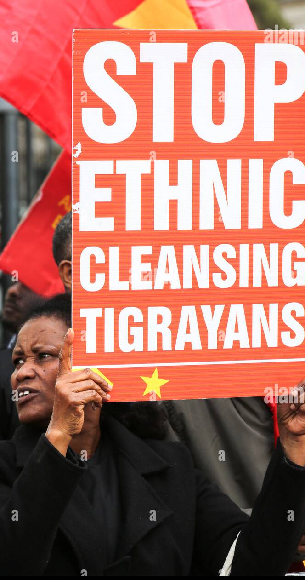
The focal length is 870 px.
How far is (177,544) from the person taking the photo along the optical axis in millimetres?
2300

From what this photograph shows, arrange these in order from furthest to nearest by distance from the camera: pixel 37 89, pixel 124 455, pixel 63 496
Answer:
pixel 37 89 → pixel 124 455 → pixel 63 496

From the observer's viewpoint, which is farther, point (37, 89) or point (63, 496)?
point (37, 89)

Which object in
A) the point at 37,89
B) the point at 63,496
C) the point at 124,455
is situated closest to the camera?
the point at 63,496

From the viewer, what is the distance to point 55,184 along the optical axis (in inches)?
163

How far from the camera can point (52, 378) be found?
2.41 metres

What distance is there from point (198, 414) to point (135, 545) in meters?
0.55

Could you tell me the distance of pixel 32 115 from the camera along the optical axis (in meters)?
3.49

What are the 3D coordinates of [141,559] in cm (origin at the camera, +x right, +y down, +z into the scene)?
(-3, 69, 223)

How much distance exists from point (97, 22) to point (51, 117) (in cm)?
42

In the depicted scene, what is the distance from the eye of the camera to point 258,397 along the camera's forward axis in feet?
8.77

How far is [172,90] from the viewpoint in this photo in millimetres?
2126

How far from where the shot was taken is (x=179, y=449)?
2507 mm

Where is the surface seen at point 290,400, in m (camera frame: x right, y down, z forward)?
(0.35, 0.28, 2.18)

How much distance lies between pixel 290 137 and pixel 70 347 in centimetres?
76

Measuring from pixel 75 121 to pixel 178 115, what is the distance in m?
0.26

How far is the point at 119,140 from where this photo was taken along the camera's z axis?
209 cm

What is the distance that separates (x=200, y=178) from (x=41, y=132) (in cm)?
1232

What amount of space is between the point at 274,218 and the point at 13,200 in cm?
454

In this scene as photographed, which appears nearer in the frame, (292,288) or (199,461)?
(292,288)

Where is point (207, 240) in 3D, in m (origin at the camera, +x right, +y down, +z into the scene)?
(0.14, -0.12, 2.14)

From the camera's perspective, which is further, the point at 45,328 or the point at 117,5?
the point at 117,5

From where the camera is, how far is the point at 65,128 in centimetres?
353
